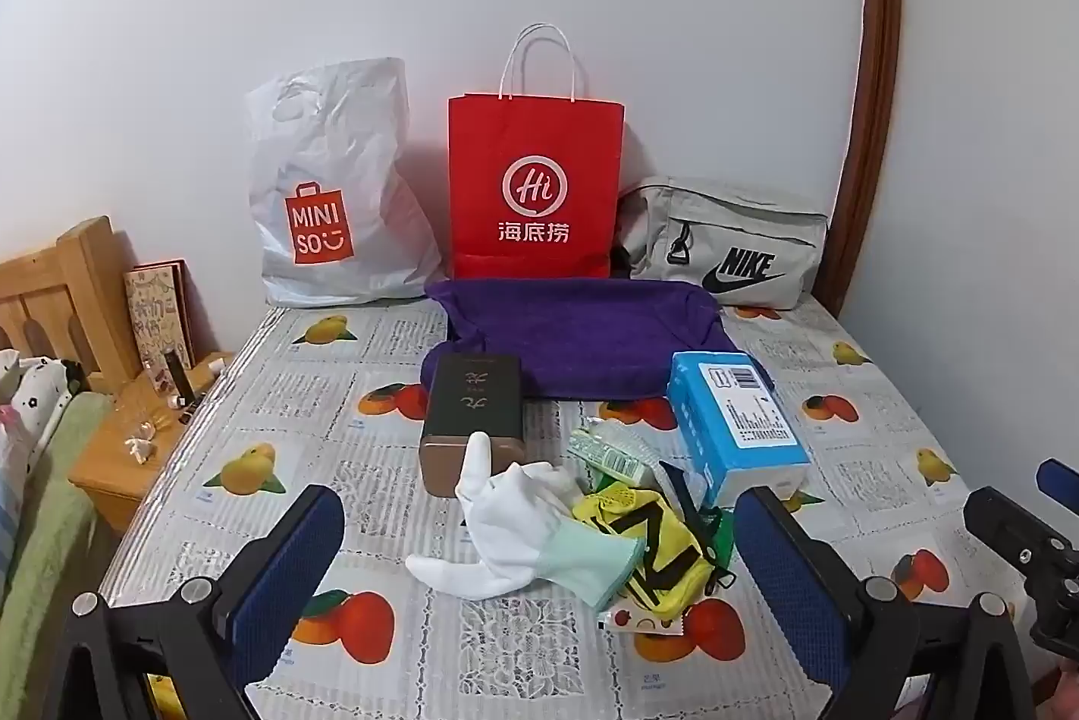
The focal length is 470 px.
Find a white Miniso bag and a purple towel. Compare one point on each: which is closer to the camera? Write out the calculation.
White Miniso bag: pixel (343, 227), depth ~ 51.9 cm
Purple towel: pixel (583, 337), depth ~ 57.8 cm
Compare the depths: 51.9 < 57.8
Answer: white Miniso bag
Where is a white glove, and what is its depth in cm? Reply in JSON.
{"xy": [524, 529], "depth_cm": 27.4}
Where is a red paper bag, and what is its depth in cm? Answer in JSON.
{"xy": [532, 163], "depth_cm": 57.4}
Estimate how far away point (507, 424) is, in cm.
36.0
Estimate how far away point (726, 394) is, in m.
0.409
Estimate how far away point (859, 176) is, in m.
0.684
